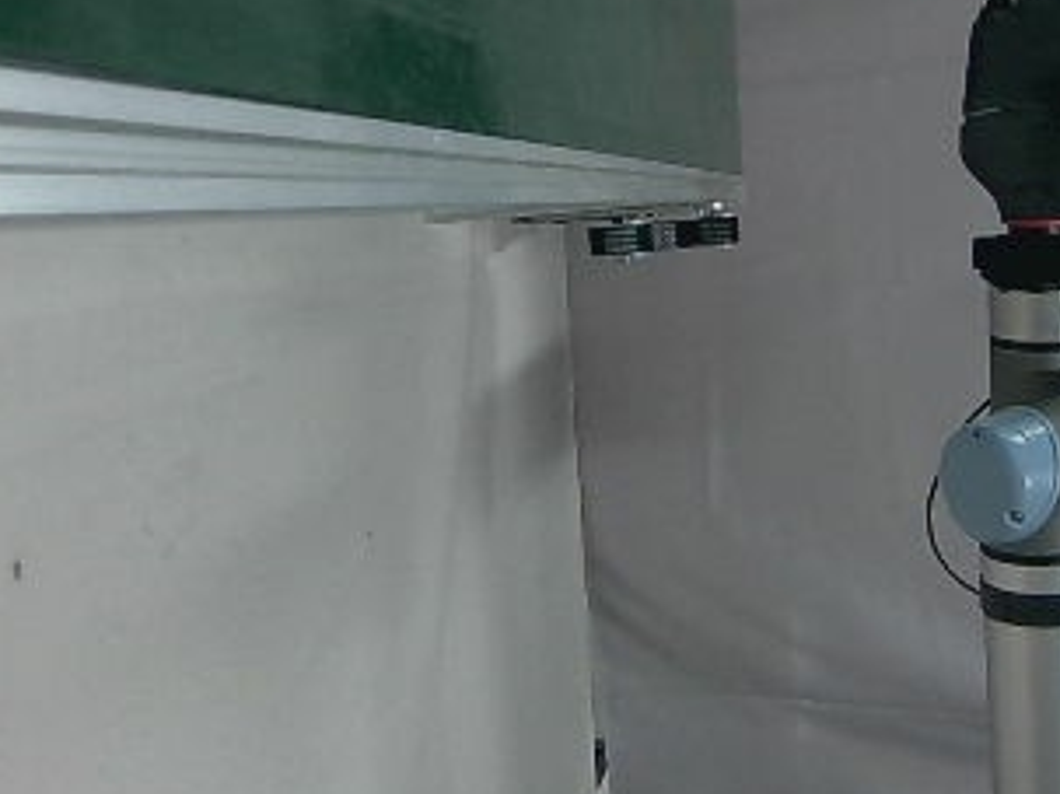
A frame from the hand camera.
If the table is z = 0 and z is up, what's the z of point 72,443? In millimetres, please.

0

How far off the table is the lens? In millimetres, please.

310

